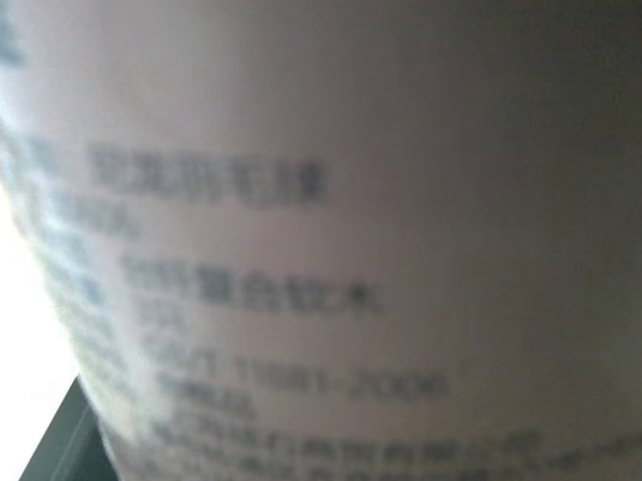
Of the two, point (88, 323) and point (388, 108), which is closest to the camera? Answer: point (388, 108)
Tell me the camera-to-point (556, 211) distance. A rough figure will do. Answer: 0.04m
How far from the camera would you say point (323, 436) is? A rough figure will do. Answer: 0.06m
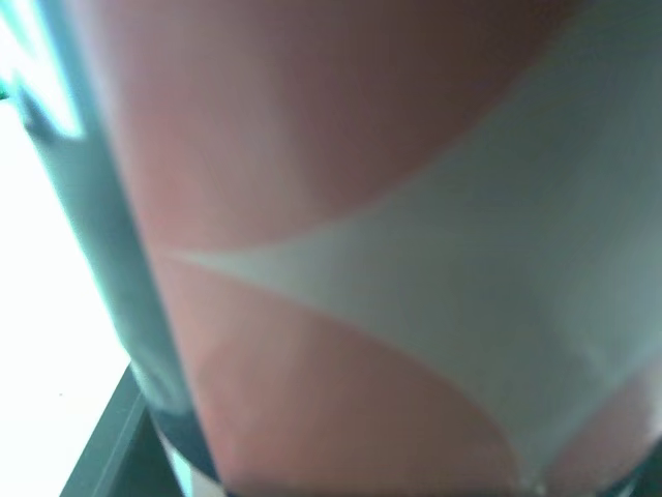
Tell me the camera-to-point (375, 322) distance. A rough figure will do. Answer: 0.07m
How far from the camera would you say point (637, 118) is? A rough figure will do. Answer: 0.06m
